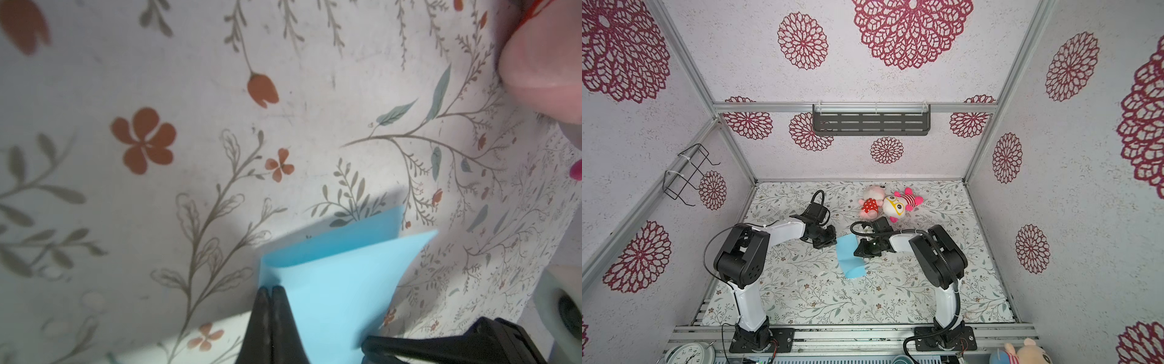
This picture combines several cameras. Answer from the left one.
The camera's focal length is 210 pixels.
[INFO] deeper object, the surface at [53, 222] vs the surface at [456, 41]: the surface at [456, 41]
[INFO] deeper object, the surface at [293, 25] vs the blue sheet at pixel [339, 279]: the blue sheet at pixel [339, 279]
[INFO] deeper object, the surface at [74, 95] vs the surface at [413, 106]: the surface at [413, 106]
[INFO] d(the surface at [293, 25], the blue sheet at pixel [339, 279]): 11.7 cm
